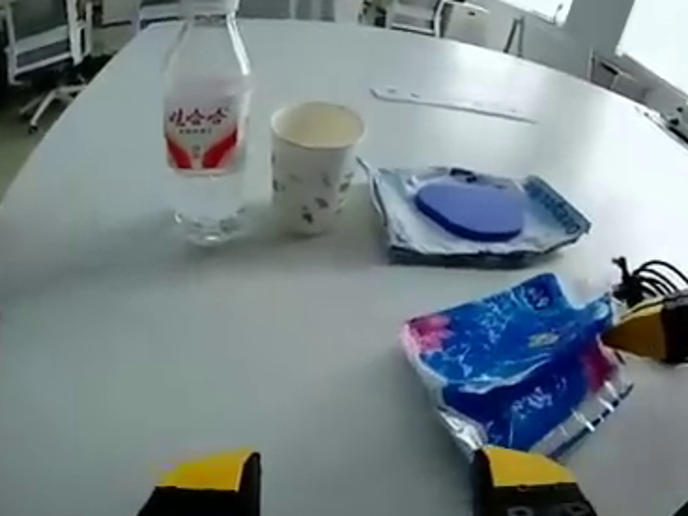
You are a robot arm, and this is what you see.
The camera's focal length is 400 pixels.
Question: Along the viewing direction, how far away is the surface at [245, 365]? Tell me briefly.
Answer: I'd estimate 0.208 metres.

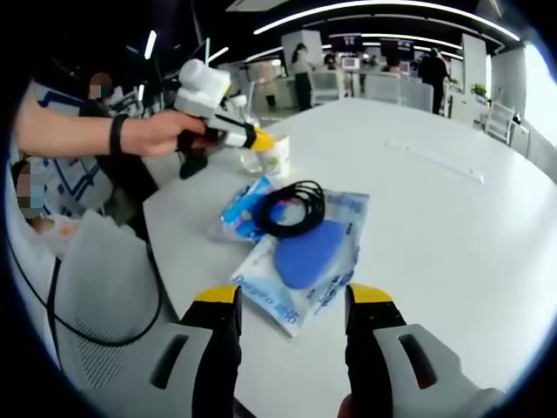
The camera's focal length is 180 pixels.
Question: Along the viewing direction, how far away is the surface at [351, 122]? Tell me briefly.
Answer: I'd estimate 0.591 metres.

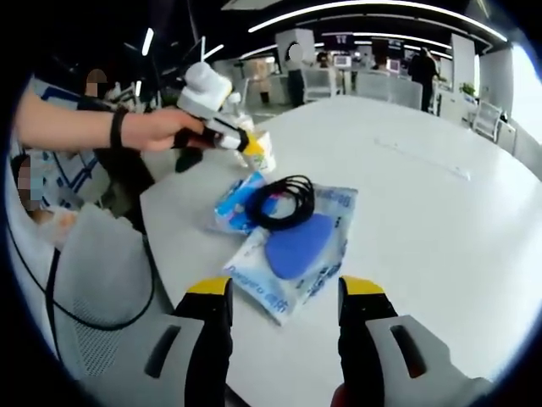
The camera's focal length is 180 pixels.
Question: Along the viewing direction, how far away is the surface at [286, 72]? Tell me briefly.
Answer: I'd estimate 3.228 metres.

